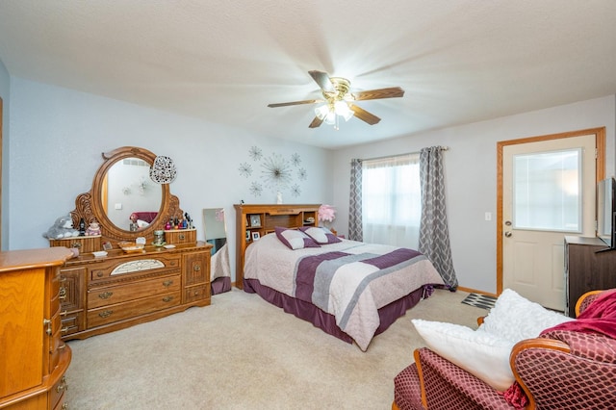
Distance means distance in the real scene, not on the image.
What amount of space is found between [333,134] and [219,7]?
2999 millimetres

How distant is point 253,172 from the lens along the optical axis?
172 inches

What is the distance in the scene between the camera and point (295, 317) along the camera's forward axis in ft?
9.86

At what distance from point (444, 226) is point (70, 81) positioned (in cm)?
496

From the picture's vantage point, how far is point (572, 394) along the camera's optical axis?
73cm

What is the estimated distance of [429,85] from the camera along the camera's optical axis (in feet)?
8.40

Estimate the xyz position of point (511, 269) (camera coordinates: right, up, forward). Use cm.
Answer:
(278, -89, 352)

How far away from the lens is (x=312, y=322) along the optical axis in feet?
9.32

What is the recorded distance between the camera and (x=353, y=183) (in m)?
5.21

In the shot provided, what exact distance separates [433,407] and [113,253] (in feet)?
10.3

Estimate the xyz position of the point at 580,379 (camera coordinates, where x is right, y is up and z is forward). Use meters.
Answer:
(0.75, -0.48, 0.71)

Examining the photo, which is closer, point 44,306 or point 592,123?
point 44,306

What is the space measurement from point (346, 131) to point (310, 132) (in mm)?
602

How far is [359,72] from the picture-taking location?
228cm

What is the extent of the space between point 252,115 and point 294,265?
6.80 ft

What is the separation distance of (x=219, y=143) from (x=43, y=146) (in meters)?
1.92

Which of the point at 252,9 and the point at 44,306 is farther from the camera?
the point at 252,9

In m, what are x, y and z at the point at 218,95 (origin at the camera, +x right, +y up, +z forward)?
(-0.99, 1.21, 2.86)

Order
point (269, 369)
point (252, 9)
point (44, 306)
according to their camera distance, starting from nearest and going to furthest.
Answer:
point (44, 306) < point (252, 9) < point (269, 369)

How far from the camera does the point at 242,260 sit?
3977mm

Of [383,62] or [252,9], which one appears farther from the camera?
[383,62]

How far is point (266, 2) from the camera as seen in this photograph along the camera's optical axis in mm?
1535

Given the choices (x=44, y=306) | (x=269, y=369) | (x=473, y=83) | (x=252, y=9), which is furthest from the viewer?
(x=473, y=83)
